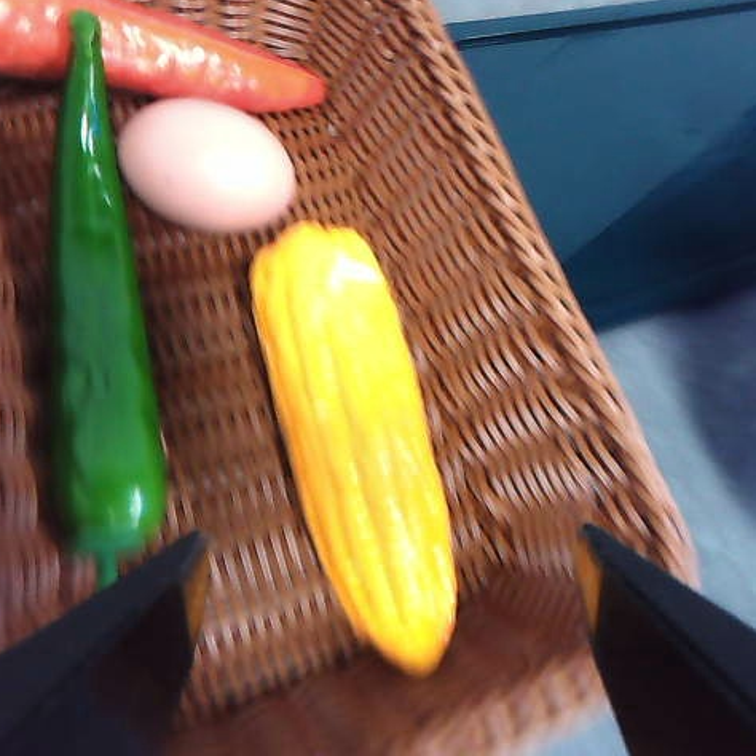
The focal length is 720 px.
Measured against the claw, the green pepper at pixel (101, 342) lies left.
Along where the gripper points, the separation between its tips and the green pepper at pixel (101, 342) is 10.7 centimetres.
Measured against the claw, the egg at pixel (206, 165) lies left.
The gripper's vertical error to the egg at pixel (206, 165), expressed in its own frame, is 5.2 centimetres up.
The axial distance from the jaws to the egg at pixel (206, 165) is 14.6 centimetres.
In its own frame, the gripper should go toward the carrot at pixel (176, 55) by 7.7 centimetres to the left and 8.6 centimetres up.
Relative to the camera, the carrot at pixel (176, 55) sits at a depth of 25.4 centimetres.
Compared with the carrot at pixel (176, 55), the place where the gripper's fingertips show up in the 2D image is lower.
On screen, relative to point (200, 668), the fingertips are higher.
